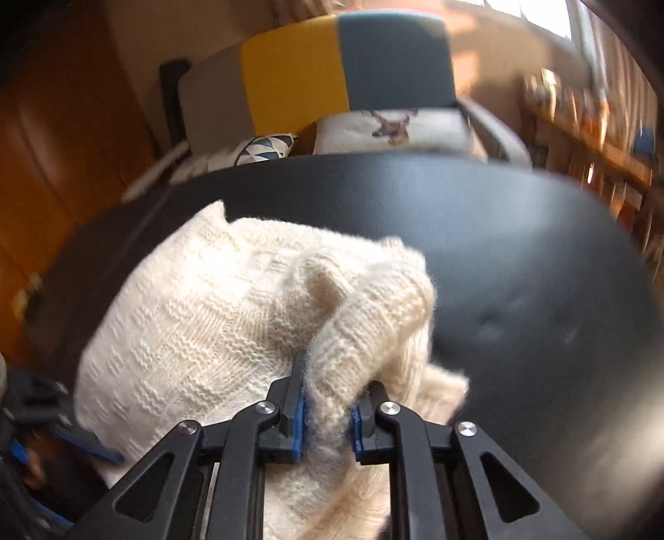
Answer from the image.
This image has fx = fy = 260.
[request] Figure out the depth difference between the spot at pixel column 163, row 136 and the closer spot at pixel column 486, row 418
[reply] Approximately 96.1 cm
[request] how far is it the spot at pixel column 466, row 355 to the spot at pixel column 294, row 454
[reply] Approximately 14.8 cm
[request] How far away from the viewer does the spot at pixel column 243, row 212 sit?
[reply] Approximately 32.7 cm
[request] the spot at pixel column 225, row 355 or the spot at pixel column 294, row 454 nearer to camera
[reply] The spot at pixel column 294, row 454
[request] Using depth, how far is the spot at pixel column 486, row 418 from the spot at pixel column 294, row 447?
[reply] Approximately 14.0 cm
[request] Distance of the spot at pixel column 466, row 355 from the lens?
[reply] Approximately 16.2 cm
[request] What's the z-distance of the spot at pixel column 294, row 447 from the camera?
[reply] Approximately 6.6 cm
